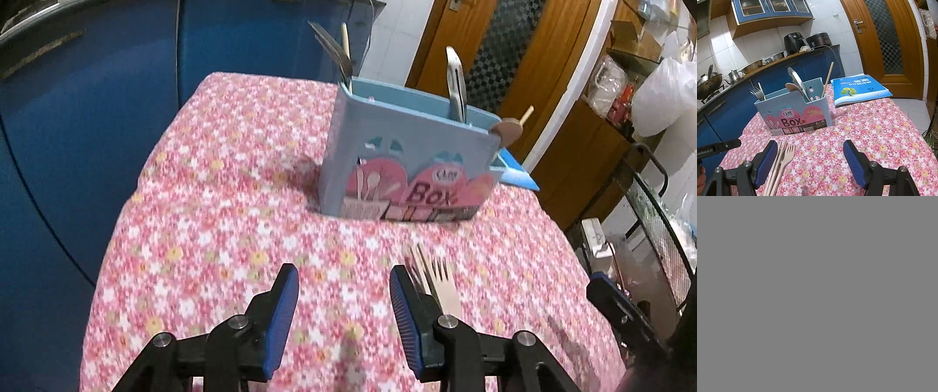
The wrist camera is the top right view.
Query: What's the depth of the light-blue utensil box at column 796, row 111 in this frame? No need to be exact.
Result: 0.26 m.
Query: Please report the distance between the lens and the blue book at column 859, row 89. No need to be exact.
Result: Close to 0.40 m.
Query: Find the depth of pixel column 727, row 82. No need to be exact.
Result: 0.82 m, roughly.
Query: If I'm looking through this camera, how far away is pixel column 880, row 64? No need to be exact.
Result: Somewhere near 1.17 m.
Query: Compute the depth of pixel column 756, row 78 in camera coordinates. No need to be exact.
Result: Estimated at 0.67 m.
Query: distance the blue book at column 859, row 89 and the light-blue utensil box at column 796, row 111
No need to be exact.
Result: roughly 0.25 m
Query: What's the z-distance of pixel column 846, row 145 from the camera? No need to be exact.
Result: It's 0.10 m away.
